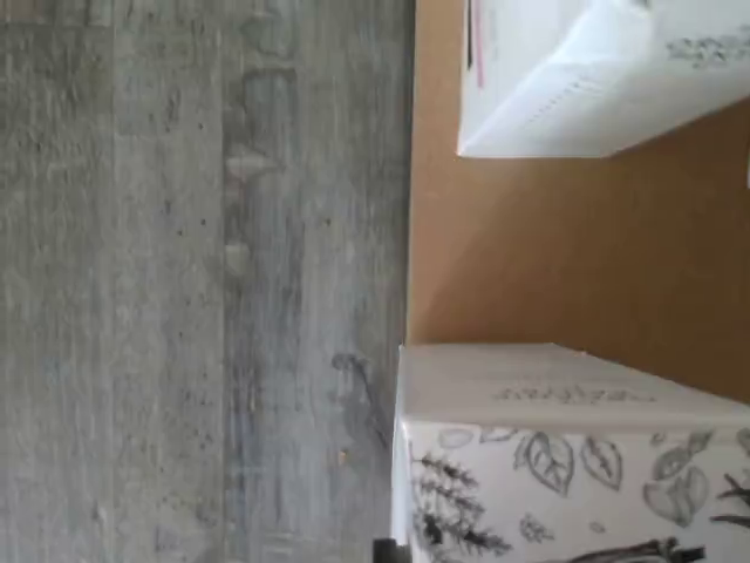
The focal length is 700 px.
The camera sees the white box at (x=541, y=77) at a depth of 17.8 cm.
